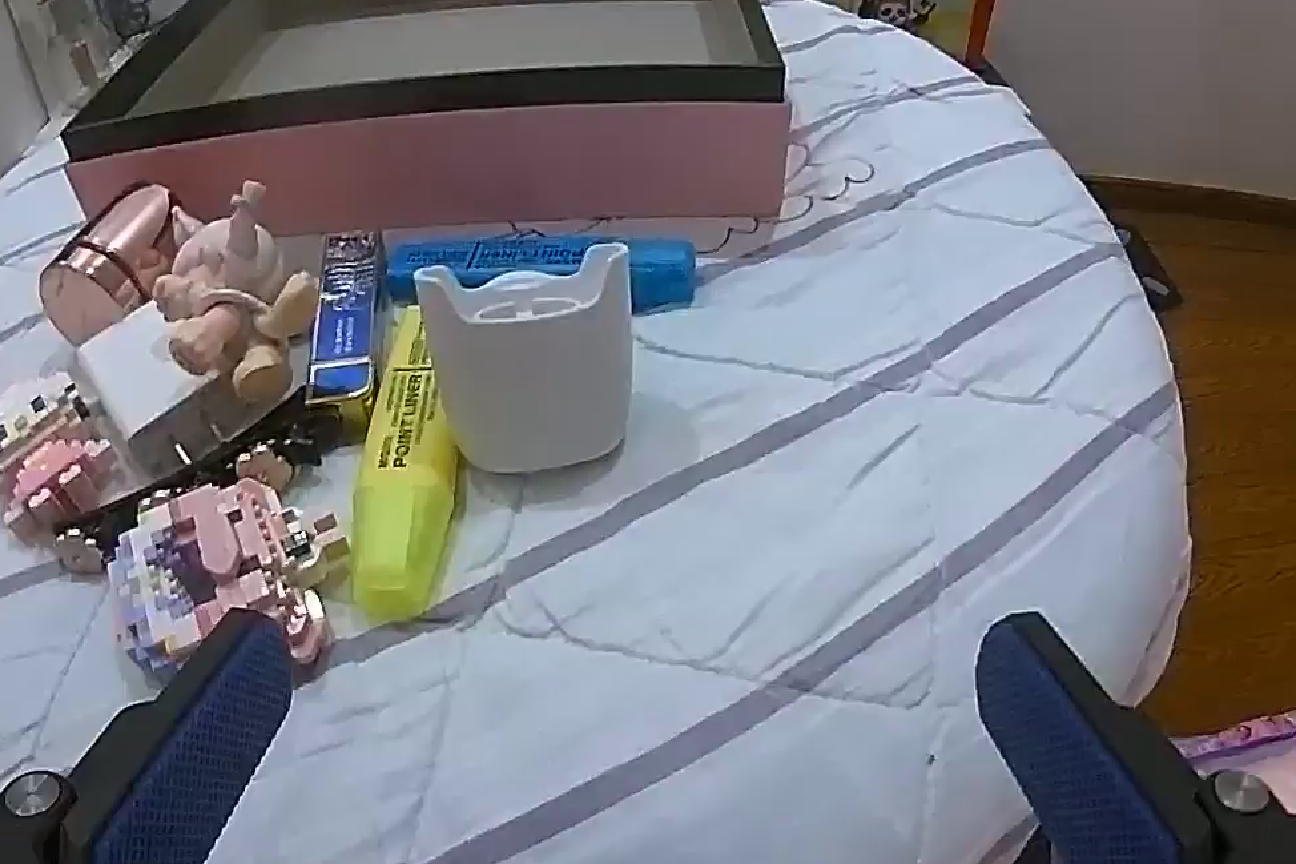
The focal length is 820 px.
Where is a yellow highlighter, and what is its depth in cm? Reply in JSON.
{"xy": [406, 475], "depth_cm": 20.5}
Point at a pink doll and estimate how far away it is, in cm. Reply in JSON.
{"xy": [233, 289], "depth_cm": 22.3}
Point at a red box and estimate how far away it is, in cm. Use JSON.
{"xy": [966, 8], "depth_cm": 102.8}
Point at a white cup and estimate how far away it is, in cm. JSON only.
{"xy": [528, 362], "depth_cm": 20.2}
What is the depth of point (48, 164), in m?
0.350
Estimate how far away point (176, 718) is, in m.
0.078
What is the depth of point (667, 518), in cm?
20.8
